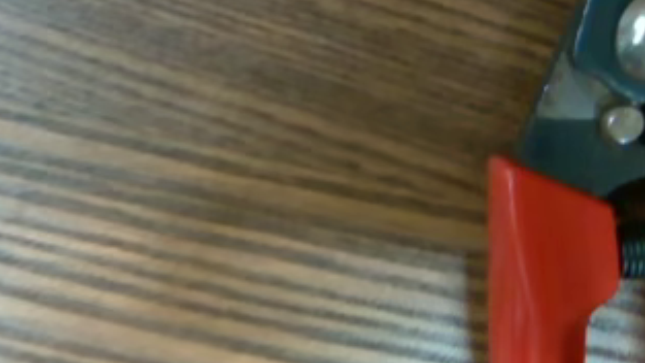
**Can you measure the surface at (x=454, y=306) to the surface at (x=225, y=106)?**
~5.5 centimeters

**Estimate depth: the surface at (x=225, y=106).**
~11.4 centimeters

**what is distance of the surface at (x=46, y=326) to the camera**
~12.2 centimeters

**For the log: distance between the surface at (x=314, y=34) and the surface at (x=219, y=316)?**
~5.3 centimeters

